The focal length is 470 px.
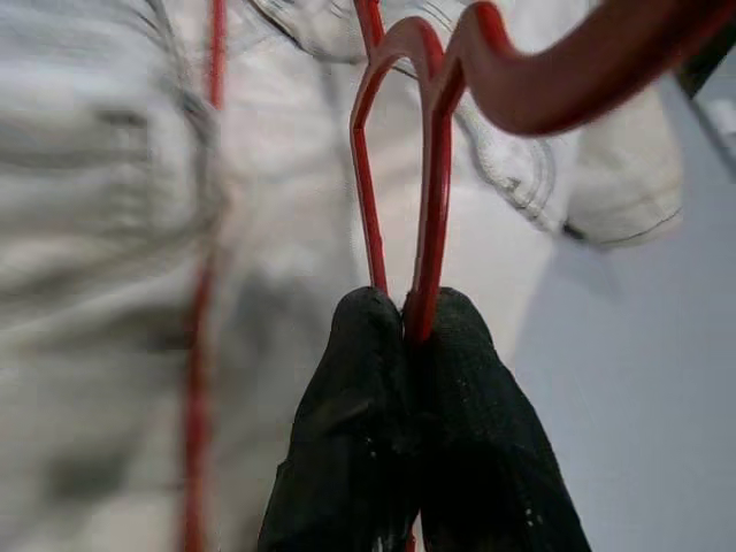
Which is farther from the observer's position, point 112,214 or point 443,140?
point 112,214

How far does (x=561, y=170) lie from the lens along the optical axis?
0.211m

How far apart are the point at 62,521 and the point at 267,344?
70mm

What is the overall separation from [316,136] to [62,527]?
0.150m

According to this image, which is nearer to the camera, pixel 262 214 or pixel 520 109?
pixel 520 109

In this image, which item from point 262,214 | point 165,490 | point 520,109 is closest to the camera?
point 520,109

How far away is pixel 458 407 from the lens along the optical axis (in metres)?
0.064

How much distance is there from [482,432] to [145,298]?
11.6 cm

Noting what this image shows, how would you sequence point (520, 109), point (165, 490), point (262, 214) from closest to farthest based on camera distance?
point (520, 109) < point (165, 490) < point (262, 214)

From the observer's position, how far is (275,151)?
0.594 ft

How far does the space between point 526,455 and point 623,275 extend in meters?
0.288

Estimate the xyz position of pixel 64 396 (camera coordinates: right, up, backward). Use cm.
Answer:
(-8.0, -3.3, -12.4)

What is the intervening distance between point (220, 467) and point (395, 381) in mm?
96

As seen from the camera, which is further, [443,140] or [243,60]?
[243,60]

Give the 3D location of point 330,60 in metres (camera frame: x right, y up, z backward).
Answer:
(-0.014, 0.092, -0.202)

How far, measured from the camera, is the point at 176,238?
152 millimetres

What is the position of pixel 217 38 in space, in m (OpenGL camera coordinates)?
(-0.057, 0.093, -0.183)

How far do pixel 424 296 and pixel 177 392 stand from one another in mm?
95

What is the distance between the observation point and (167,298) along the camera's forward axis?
145mm

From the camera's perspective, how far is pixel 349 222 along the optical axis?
18.6 cm

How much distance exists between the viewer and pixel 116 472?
0.125m

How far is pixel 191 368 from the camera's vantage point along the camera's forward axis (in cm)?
14.3

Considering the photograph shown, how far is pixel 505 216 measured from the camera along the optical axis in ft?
0.665
